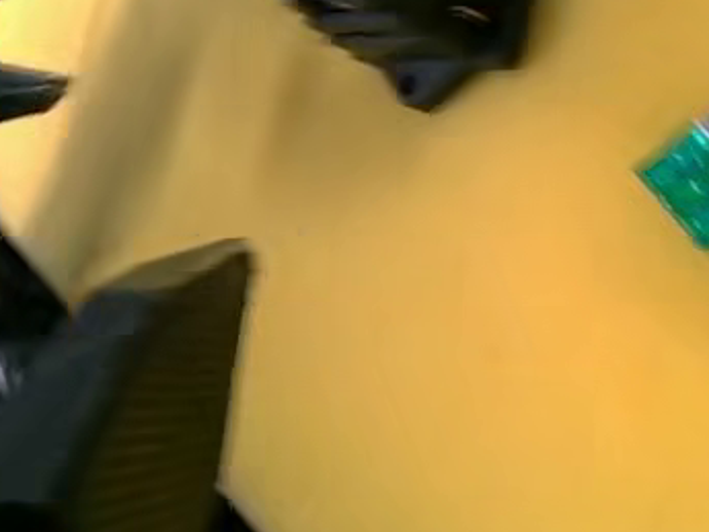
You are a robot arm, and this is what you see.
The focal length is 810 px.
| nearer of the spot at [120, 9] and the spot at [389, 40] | the spot at [389, 40] |
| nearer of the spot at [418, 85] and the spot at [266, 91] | the spot at [418, 85] |
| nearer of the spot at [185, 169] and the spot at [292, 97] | the spot at [292, 97] |
